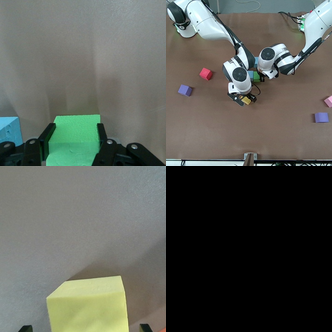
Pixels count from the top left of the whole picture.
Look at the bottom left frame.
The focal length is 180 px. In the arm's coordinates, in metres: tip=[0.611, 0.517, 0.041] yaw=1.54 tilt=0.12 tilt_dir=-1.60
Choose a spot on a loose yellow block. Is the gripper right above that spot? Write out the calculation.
Loose yellow block: at (90, 320)
Spot straight below the gripper: (86, 327)
Gap right in the picture: about 0.006 m
Gap up in the picture: about 0.017 m
Picture right, in the arm's axes = (cos(yaw), sin(yaw)) = (cos(1.54), sin(1.54)) = (0.031, 1.000)
Picture up, in the arm's axes = (-sin(yaw), cos(yaw)) = (-1.000, 0.031)
Move = gap right * picture right + gap up * picture up = 0.006 * (0.031, 1.000) + 0.017 * (-1.000, 0.031) = (-0.017, 0.007) m
Target = tip + move = (0.611, 0.517) + (-0.017, 0.007) = (0.594, 0.524) m
Length of the move = sqrt((-0.017)^2 + 0.007^2) = 0.018 m
Lined up (within 0.02 m)? 0.018 < 0.02, so yes
